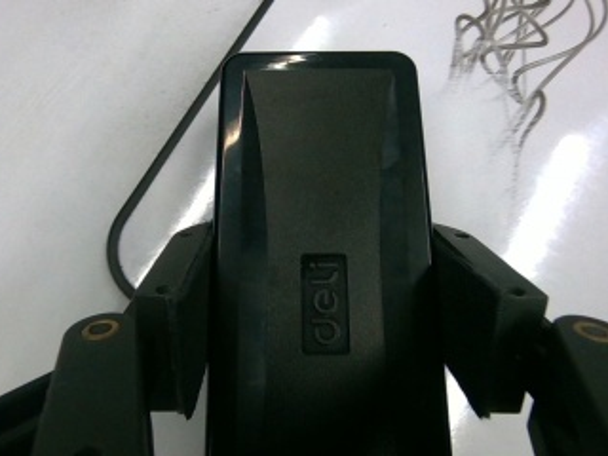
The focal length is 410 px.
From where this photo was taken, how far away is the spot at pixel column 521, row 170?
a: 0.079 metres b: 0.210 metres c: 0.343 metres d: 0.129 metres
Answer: d: 0.129 metres
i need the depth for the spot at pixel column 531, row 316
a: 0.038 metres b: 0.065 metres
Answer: b: 0.065 metres
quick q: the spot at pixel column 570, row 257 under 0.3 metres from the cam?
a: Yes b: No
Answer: a: Yes
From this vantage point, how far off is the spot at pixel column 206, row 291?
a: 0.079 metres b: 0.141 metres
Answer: a: 0.079 metres
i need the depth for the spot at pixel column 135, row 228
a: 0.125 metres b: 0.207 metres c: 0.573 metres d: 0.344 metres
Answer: a: 0.125 metres
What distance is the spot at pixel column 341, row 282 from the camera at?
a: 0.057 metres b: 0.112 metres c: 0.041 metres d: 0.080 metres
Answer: d: 0.080 metres
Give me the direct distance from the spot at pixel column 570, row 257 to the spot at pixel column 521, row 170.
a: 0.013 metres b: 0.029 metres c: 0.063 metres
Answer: b: 0.029 metres
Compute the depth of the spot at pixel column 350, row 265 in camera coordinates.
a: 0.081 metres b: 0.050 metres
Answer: a: 0.081 metres
